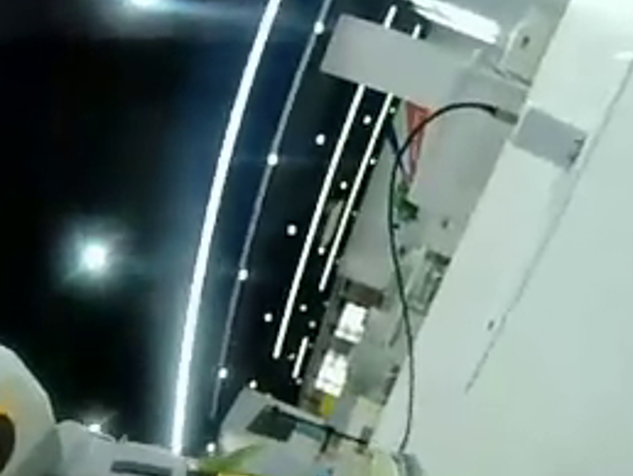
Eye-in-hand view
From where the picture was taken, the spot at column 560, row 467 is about 6.8in away.
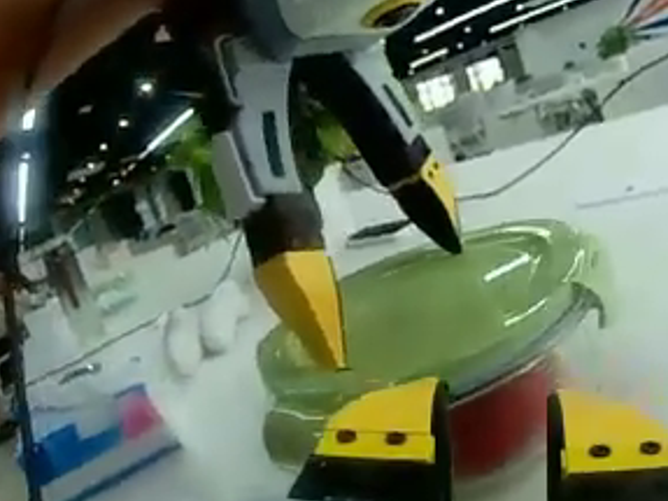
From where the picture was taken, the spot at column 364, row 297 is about 10.4in away.
